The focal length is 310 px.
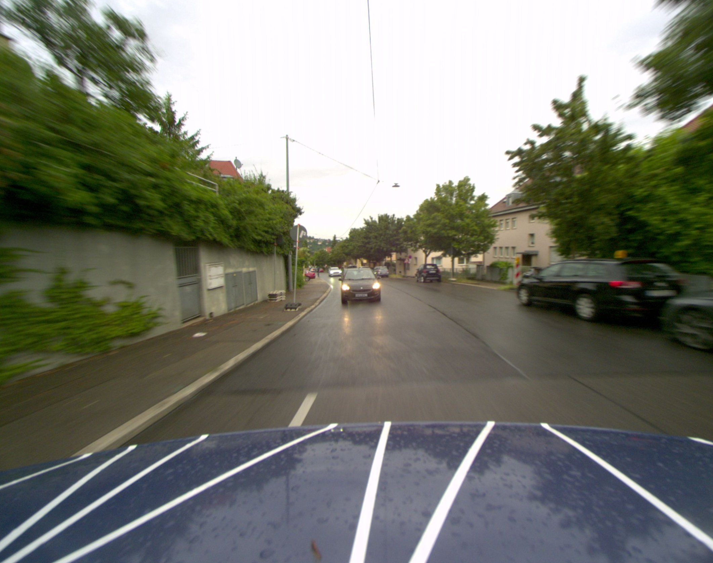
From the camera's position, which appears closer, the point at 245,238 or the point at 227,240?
the point at 227,240

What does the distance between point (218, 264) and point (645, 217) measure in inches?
599

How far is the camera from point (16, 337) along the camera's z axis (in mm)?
4543

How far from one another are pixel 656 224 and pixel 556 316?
6.46m

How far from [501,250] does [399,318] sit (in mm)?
27738

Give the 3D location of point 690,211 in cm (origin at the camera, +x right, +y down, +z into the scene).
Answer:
(1229, -257, 983)

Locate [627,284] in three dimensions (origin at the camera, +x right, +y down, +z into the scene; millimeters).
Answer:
(5680, 74, 5789)

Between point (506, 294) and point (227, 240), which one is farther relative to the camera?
point (506, 294)

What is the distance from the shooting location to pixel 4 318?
4411 mm

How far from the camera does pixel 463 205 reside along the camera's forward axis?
22.9 metres

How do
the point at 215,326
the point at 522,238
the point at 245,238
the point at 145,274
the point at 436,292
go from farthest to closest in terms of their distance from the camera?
1. the point at 522,238
2. the point at 436,292
3. the point at 245,238
4. the point at 215,326
5. the point at 145,274

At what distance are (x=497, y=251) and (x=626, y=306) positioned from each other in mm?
29493

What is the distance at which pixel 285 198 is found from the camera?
51.8 feet

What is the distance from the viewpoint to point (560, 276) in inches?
303

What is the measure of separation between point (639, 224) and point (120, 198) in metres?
16.8

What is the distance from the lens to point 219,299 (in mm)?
9892

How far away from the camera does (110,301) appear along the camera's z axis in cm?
604

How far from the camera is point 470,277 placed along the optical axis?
96.4 feet

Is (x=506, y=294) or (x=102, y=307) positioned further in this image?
(x=506, y=294)

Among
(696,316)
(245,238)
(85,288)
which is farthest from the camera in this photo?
(245,238)

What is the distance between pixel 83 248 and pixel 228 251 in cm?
465

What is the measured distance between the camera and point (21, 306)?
15.3 feet

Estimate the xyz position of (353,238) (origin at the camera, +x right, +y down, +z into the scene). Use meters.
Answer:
(-0.30, -9.60, 68.15)
